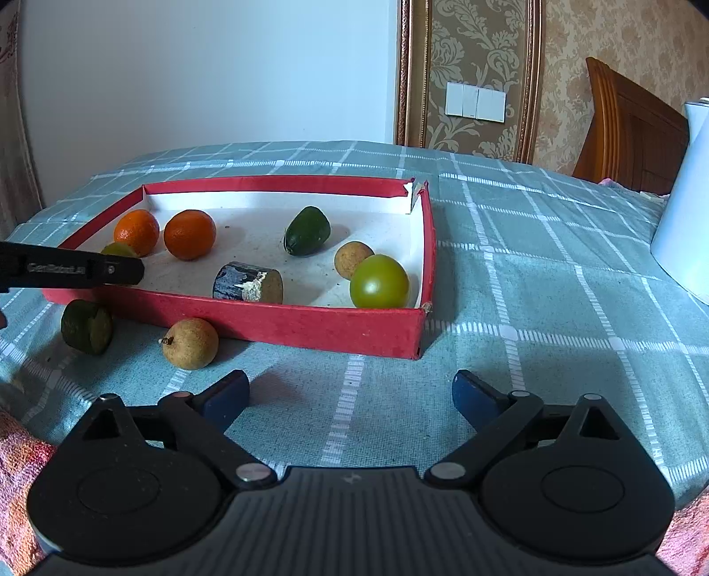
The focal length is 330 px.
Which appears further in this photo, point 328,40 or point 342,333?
point 328,40

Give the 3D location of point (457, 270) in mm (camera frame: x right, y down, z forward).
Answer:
(78, -18, 238)

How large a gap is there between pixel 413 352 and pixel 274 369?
0.071 m

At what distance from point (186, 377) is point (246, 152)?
19.79 inches

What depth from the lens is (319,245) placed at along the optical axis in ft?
0.812

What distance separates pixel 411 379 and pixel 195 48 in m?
0.942

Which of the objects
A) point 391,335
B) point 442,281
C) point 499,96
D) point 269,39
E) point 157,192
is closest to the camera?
point 391,335

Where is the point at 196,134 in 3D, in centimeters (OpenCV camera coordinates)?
(-43.2, -44.8, 76.9)

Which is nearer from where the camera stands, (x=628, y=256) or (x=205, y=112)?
(x=628, y=256)

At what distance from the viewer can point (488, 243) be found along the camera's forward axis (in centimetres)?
27.4

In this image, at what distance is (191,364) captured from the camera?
150 mm

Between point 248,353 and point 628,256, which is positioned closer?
point 248,353

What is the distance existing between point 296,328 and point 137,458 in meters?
0.113

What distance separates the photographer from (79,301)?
15.7cm

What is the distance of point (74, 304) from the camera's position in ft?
0.503

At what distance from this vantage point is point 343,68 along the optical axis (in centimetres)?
70.6

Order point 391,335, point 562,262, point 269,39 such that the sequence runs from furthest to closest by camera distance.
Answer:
point 269,39
point 562,262
point 391,335

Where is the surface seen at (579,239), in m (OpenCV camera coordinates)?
(0.248, -0.061, 0.297)

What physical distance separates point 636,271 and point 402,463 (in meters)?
0.317

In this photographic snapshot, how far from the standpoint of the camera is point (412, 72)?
646 mm

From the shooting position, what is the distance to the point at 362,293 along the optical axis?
181 millimetres

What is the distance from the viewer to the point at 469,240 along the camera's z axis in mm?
276

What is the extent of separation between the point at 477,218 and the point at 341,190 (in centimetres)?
14.0
